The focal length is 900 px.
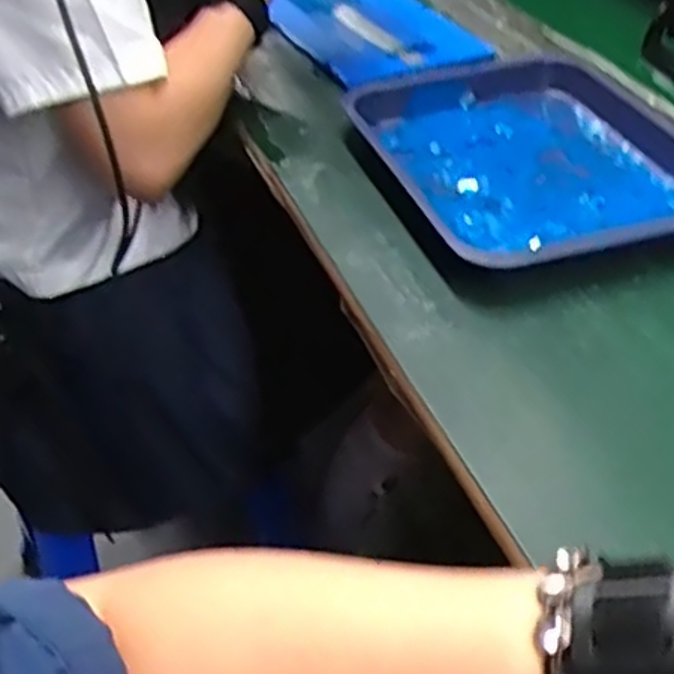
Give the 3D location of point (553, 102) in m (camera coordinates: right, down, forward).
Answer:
(0.175, -0.188, 0.734)

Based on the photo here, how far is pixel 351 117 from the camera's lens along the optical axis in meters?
0.691

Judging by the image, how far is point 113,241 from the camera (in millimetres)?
728

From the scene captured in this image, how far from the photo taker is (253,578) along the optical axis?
304mm

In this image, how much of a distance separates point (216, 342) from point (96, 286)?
11.2cm

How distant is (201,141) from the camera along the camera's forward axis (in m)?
0.658

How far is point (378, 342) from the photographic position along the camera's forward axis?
1.728 ft

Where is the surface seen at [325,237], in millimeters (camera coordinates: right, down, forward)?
(-7, -64, 597)

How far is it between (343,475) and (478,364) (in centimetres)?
59.2

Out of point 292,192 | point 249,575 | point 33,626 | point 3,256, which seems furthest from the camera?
point 3,256

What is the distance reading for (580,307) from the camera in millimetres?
529

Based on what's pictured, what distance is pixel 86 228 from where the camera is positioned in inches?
28.29

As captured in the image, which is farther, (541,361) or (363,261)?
(363,261)

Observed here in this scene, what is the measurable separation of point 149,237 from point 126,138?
0.184 metres

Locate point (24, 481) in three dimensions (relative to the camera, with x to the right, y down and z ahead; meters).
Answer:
(-0.309, 0.144, 0.906)

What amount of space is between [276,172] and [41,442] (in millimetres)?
378

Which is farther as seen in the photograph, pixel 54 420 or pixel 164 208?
pixel 54 420

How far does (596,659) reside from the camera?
0.815 feet

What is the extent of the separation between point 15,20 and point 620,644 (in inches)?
22.68

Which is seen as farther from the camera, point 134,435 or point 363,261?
point 134,435

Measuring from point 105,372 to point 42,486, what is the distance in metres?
0.181

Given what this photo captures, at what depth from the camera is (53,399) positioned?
2.701 ft

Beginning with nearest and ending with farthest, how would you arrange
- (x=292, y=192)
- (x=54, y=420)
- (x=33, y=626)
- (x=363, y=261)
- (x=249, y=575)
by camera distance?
(x=33, y=626), (x=249, y=575), (x=363, y=261), (x=292, y=192), (x=54, y=420)
